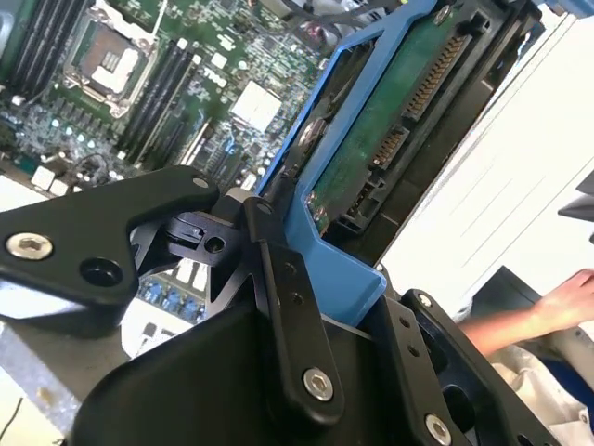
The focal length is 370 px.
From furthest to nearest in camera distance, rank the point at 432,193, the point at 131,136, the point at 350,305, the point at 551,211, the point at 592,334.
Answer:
the point at 592,334 → the point at 551,211 → the point at 432,193 → the point at 131,136 → the point at 350,305

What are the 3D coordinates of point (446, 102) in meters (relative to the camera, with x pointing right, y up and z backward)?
(0.045, 0.035, -0.109)

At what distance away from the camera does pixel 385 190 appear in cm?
11.5

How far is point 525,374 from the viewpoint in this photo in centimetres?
77.2

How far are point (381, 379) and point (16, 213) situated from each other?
8.6cm

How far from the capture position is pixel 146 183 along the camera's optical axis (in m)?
0.097

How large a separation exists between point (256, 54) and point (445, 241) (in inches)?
15.50

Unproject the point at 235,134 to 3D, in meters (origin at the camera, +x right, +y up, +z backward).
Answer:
(-0.074, 0.106, -0.450)

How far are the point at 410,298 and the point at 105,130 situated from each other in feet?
1.390

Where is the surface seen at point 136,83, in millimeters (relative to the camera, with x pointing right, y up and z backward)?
(-181, 157, -417)

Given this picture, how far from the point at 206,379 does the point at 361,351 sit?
0.045 metres

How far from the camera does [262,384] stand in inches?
2.71

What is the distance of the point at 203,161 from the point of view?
460 millimetres

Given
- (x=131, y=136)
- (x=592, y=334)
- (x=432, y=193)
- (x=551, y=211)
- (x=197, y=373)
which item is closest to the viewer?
(x=197, y=373)

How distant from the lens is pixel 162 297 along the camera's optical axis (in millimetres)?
380

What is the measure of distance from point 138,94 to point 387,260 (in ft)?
1.362

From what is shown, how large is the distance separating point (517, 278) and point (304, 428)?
2.848ft

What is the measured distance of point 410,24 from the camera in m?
0.123

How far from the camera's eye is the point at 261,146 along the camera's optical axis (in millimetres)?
459

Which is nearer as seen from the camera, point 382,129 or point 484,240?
point 382,129

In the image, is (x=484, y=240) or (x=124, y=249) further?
(x=484, y=240)

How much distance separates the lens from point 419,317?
117 mm

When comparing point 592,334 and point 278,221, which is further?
point 592,334
